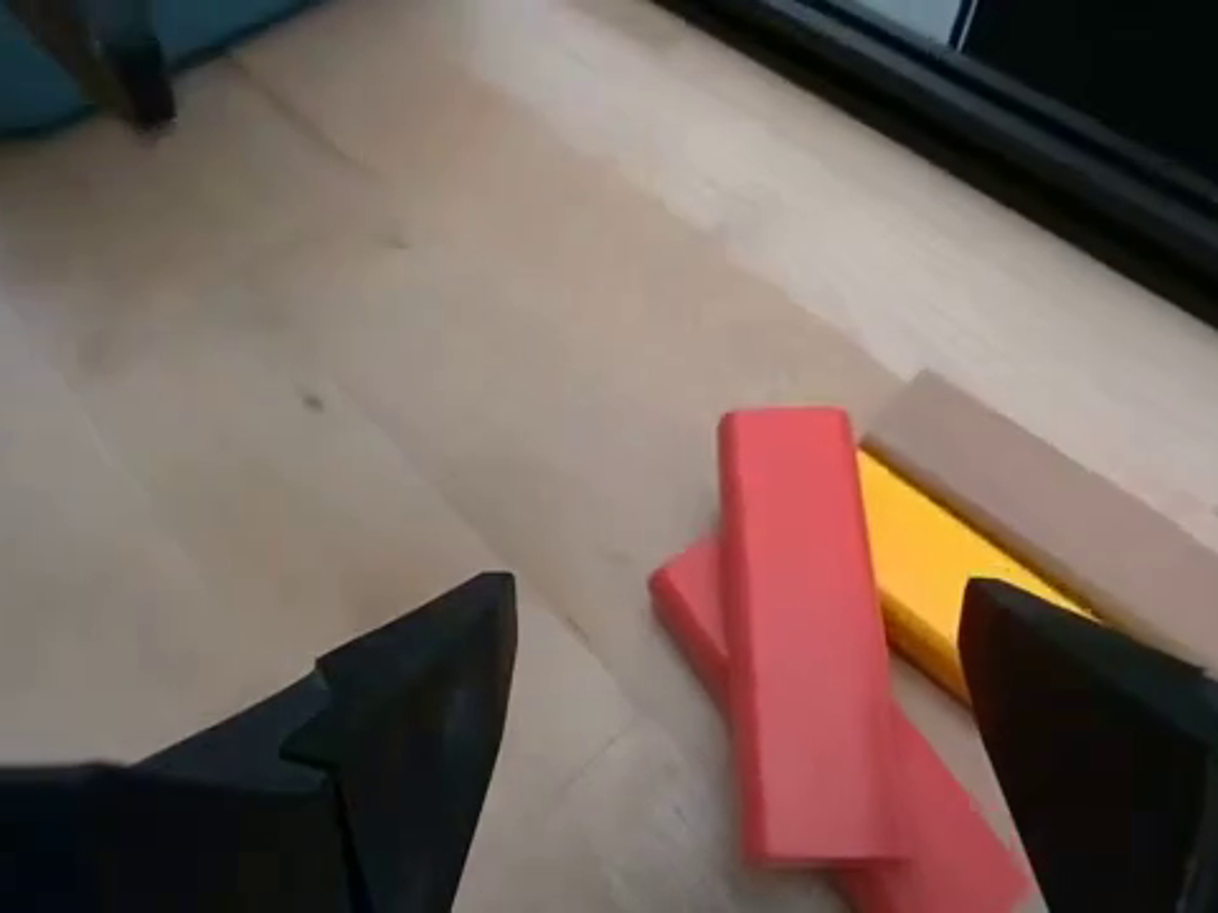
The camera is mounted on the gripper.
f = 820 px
To tow the red block at pixel x=810, y=683 toward the nearer side edge of the picture, do you pull it left?
no
Sharing only one half of the picture, left or right, which half would mostly show the yellow block at pixel x=929, y=554?
right
Within the frame, could more equal-width items be lined up side by side to the left of the red block at pixel x=810, y=683 than to its right?
yes
